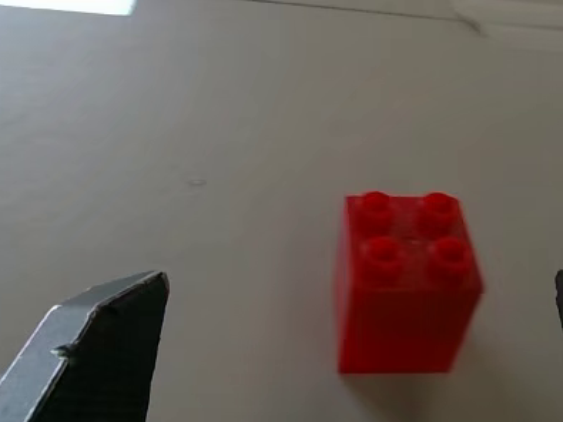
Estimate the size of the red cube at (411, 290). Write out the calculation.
Real size ~ 4.7 cm
Edge pixels: (411, 197), (411, 372)
Size in the image = 372 - 197 = 175 px
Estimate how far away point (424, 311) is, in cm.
13.3
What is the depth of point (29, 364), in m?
0.064
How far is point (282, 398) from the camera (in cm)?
14.4
